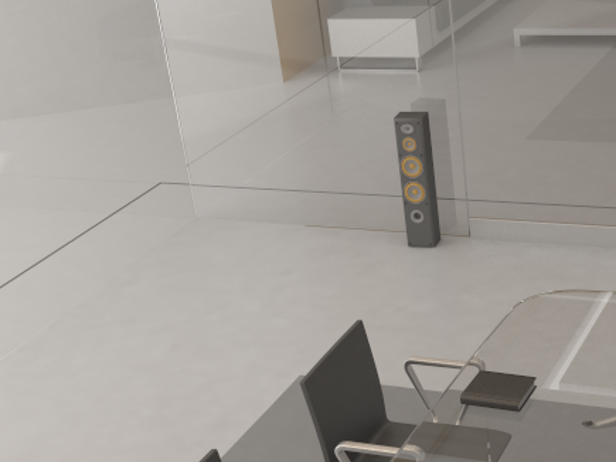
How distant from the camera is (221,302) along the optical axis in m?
6.31

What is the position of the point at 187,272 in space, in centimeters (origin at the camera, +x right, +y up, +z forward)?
(-63, -22, 672)

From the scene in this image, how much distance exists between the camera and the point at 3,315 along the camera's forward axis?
605 cm

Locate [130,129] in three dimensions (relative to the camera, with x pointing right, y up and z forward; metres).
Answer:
(-0.94, 0.53, 6.86)

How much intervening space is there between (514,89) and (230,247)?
5.97 ft

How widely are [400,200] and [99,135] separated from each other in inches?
62.9

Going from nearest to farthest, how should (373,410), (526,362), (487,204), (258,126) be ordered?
1. (526,362)
2. (373,410)
3. (487,204)
4. (258,126)

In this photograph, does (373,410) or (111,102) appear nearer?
(373,410)

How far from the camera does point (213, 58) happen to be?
6967 millimetres

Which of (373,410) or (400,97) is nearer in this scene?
(373,410)

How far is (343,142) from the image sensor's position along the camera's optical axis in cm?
679

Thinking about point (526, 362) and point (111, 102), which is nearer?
point (526, 362)

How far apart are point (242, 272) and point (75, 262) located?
845 millimetres

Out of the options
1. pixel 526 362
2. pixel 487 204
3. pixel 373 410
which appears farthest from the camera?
pixel 487 204

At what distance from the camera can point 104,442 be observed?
5182mm

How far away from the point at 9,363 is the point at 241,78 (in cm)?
201

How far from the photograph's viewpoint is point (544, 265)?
20.3 ft

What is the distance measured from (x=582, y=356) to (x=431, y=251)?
9.06ft

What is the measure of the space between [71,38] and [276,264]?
1517mm

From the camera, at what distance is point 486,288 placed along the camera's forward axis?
6041 millimetres

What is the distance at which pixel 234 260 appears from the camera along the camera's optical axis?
6.80m

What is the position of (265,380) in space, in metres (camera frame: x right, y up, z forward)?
(-0.18, -0.65, 5.49)

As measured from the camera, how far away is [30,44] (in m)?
6.14
